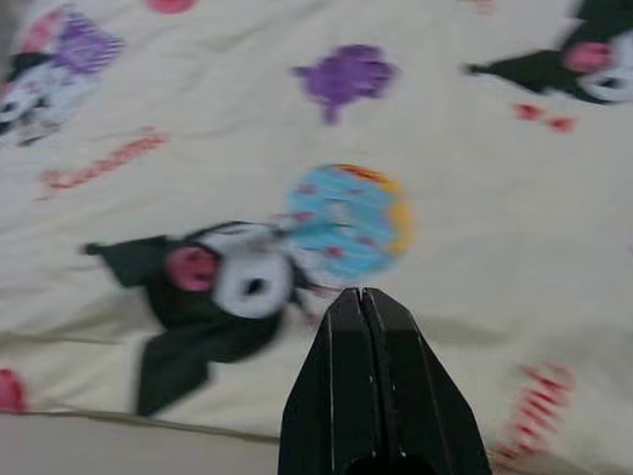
In terms of depth, which comes first from the camera: point (x=142, y=150) or point (x=354, y=213)?
[1] point (x=142, y=150) [2] point (x=354, y=213)
Answer: [2] point (x=354, y=213)
In terms of depth, which comes first from the camera: point (x=317, y=126) or point (x=87, y=284)?
[1] point (x=317, y=126) [2] point (x=87, y=284)
Answer: [2] point (x=87, y=284)
distance from camera to point (x=234, y=187)?
[1] 0.246 meters [2] 0.931 meters [3] 1.813 meters [4] 0.478 meters
Answer: [4] 0.478 meters
the camera and point (x=119, y=242) more than 0.8 meters apart?
[1] No [2] Yes
Answer: [1] No
Check: point (x=194, y=149) nearer than 0.3 meters to camera?
[1] No [2] Yes
Answer: [1] No
how far is it point (x=234, y=187) to point (x=142, y=150)
[1] 0.121 meters [2] 0.208 meters [3] 0.071 meters
Answer: [1] 0.121 meters
